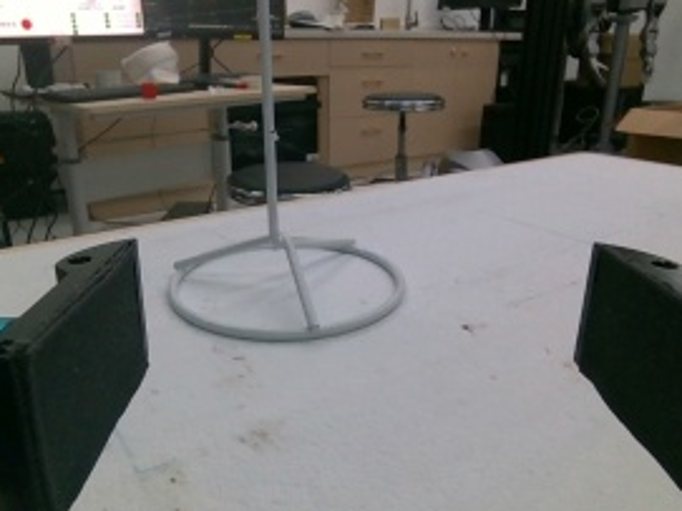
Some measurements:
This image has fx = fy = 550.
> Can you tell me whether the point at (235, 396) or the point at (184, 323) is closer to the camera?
The point at (235, 396).
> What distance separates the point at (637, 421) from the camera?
8.4 cm.
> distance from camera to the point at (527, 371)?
24.7 cm.
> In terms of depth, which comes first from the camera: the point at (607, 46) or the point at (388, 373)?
The point at (388, 373).
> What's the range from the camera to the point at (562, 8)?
142.3 cm.
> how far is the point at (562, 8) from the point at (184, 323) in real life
147.5 cm.
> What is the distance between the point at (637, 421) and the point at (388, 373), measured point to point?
16.3 cm.
